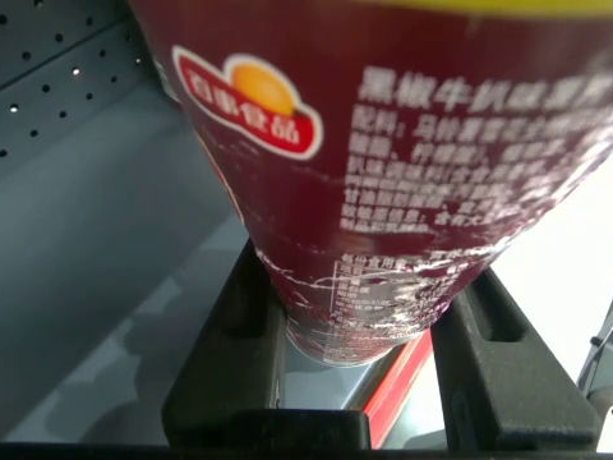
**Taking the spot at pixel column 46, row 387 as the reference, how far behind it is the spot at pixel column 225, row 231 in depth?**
5.9 cm

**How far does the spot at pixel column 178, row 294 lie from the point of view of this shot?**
26.0 cm

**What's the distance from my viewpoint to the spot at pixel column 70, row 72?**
30.9 cm

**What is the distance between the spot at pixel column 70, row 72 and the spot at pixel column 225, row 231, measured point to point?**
16.6 cm

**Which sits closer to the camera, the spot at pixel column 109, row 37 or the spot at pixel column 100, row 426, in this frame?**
the spot at pixel column 100, row 426

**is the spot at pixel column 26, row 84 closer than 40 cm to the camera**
yes

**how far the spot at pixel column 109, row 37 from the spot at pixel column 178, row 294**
20.7 cm

